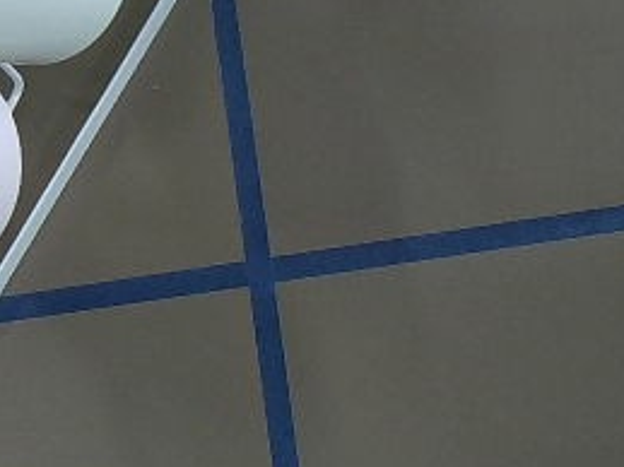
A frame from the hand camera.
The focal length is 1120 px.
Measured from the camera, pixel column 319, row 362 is 42.8 centimetres away.
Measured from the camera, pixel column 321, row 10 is 44.3 centimetres away.
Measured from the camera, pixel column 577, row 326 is 42.4 centimetres away.
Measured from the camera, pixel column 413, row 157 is 43.5 centimetres away.
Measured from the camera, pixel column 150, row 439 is 42.8 centimetres away.
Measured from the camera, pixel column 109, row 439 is 42.9 centimetres away.
